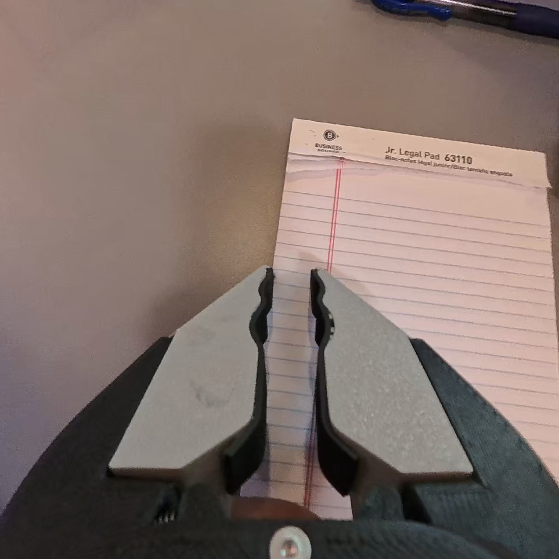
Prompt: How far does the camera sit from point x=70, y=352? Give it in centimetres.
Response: 14.7 cm

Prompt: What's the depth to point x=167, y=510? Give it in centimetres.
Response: 5.9 cm

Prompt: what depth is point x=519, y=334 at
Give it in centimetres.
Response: 15.1 cm

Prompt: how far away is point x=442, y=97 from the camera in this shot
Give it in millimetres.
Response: 191 mm

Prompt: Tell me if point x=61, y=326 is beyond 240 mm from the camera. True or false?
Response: False

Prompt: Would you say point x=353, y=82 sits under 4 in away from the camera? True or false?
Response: False

